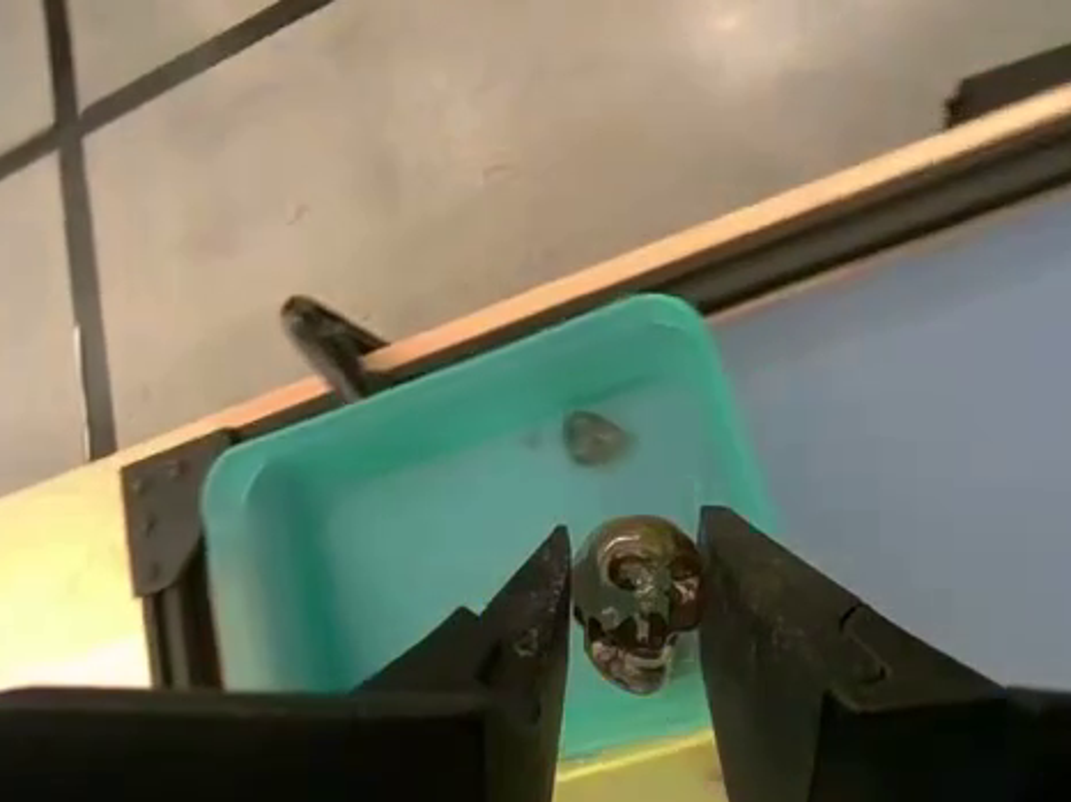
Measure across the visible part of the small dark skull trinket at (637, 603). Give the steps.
Real span ≈ 2.4 cm
Edges: (637, 515), (637, 692)
Apparent span = 692 - 515 = 177 px
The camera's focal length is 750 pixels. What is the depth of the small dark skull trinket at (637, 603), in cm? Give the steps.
Distance from the camera = focal length · real span / apparent span = 750 · 2.4 / 177 = 10.2 cm
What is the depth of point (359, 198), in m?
1.322
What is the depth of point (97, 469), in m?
0.361
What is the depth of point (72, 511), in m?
0.362
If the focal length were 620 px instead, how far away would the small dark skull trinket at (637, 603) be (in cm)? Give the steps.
Distance from the camera = focal length · real span / apparent span = 620 · 2.4 / 177 = 8.4 cm
